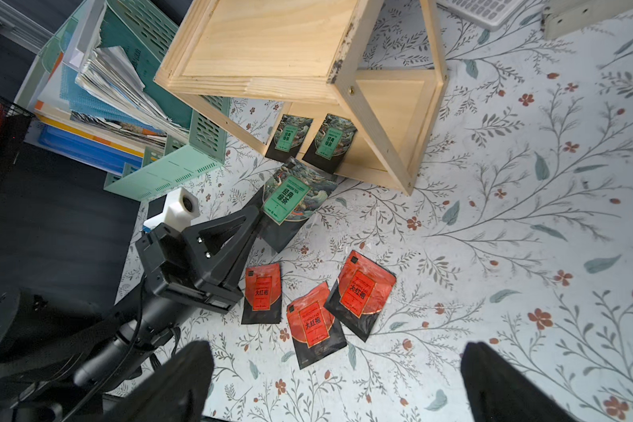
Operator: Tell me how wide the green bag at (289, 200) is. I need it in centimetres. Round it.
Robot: Probably around 9 cm.
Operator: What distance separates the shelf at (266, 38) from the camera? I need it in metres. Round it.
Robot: 0.29 m or so.
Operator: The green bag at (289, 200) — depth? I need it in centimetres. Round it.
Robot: Maybe 28 cm.
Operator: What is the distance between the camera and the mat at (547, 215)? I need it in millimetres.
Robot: The mat at (547, 215) sits about 301 mm away.
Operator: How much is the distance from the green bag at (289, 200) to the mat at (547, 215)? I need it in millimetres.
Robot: ~288 mm
